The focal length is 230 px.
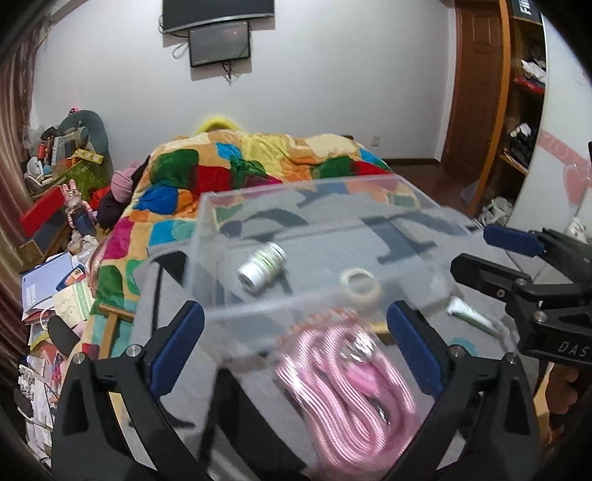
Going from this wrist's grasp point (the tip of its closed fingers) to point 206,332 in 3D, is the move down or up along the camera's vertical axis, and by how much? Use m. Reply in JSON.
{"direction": "down", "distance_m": 0.026}

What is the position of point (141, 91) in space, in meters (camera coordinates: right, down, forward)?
(-1.062, -1.017, 1.037)

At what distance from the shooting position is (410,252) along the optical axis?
26.7 centimetres

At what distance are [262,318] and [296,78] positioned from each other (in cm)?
169.1

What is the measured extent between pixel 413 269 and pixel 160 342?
6.23 inches

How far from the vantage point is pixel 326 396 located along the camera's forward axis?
0.115m

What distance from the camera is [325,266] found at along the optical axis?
0.252m

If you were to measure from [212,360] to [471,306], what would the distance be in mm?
270

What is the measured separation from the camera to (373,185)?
28.0 cm

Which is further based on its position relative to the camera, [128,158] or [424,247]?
[128,158]

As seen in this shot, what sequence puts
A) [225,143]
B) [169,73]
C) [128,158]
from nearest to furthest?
[225,143] < [169,73] < [128,158]

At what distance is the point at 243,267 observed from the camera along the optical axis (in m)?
0.212

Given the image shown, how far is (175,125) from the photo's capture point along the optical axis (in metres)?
1.305

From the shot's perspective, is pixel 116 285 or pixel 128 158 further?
pixel 128 158

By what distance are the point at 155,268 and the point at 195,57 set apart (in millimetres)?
1466

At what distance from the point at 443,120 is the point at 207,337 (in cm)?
265.7

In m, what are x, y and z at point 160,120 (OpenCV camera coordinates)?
(-0.955, -0.838, 1.236)

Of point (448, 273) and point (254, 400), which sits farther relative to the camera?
point (448, 273)

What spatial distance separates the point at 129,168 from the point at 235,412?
3.226 ft

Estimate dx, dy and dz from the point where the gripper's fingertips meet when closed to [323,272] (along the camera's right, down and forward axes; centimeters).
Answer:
(3.0, 0.2, 11.4)

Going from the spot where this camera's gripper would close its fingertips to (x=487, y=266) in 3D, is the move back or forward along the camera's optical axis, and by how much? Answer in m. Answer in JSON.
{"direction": "back", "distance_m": 0.040}

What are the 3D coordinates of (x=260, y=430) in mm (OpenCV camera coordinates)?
(-26, 137, 119)

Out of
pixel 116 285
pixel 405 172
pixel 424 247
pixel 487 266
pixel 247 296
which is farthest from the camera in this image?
pixel 405 172

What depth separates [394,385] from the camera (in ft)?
0.405

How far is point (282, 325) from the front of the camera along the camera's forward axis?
0.483 ft

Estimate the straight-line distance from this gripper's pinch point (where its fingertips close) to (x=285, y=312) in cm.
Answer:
1.4

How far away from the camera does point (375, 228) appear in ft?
1.016
